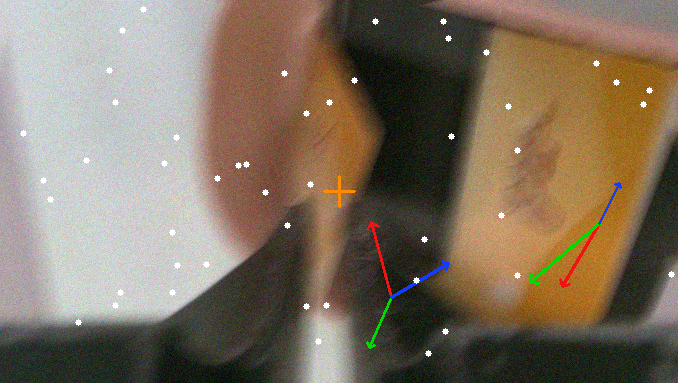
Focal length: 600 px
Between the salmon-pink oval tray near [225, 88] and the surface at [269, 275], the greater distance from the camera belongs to the salmon-pink oval tray near [225, 88].
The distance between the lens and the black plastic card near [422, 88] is 171 mm.
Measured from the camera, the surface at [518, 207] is 163 mm away.
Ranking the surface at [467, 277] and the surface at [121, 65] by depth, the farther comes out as the surface at [121, 65].
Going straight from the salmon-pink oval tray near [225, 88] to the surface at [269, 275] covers 109 mm.
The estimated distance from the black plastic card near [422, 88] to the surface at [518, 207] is 42 mm.
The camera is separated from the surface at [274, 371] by 62 mm.
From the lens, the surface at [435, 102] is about 170 mm away.
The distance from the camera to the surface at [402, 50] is 172 mm.
